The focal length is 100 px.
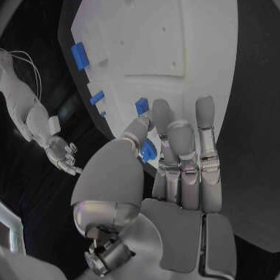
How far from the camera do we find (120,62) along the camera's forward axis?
14.0 cm

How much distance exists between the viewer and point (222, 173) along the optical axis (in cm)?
12.6

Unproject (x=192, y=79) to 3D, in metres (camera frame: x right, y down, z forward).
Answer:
(0.056, -0.054, 0.090)

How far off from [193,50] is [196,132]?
82 millimetres

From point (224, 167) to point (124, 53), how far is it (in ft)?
0.683

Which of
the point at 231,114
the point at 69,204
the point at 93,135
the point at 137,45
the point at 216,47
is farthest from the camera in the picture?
the point at 93,135

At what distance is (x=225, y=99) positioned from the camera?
0.074 m

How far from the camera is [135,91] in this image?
158mm

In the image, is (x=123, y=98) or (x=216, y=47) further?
(x=123, y=98)

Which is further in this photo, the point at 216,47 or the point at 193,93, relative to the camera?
the point at 193,93

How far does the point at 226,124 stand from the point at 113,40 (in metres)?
0.185

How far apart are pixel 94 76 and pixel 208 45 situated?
0.260m

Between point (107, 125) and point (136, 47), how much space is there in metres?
0.332

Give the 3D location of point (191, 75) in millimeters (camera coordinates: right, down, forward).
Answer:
(54, -56, 89)

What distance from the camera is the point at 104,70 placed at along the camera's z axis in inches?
7.32

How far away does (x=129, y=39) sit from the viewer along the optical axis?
0.105 meters

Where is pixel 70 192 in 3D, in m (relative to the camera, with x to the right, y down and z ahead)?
(-0.603, 0.354, 0.691)

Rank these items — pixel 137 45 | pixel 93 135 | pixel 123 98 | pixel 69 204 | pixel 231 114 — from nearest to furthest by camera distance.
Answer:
pixel 231 114, pixel 137 45, pixel 123 98, pixel 69 204, pixel 93 135

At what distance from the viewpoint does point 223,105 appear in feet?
0.257

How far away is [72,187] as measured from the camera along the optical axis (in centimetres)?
71.1

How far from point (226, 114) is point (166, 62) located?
83mm

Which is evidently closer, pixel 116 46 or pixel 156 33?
pixel 156 33

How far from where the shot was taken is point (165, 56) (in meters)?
0.090
